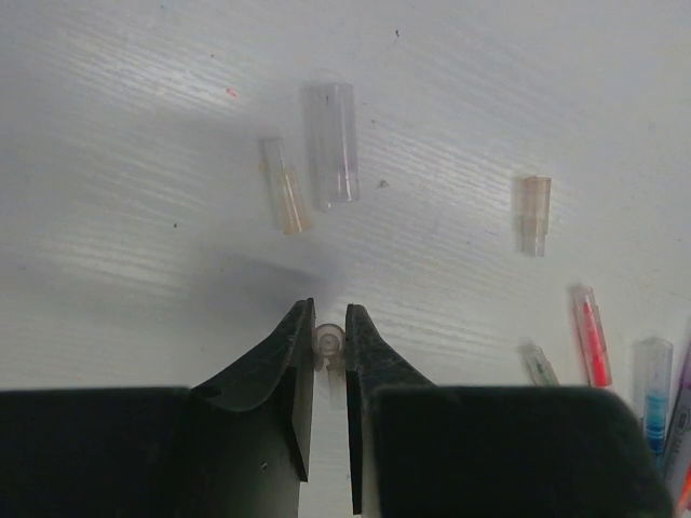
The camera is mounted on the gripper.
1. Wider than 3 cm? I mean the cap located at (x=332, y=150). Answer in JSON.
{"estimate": false}
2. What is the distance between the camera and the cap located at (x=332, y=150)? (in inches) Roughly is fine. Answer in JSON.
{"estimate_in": 6}
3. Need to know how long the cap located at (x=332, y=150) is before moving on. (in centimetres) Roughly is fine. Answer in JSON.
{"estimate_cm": 4}
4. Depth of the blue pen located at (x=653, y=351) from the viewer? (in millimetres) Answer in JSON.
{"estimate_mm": 209}
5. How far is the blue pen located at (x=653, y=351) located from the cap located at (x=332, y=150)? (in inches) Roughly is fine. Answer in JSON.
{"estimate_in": 7}
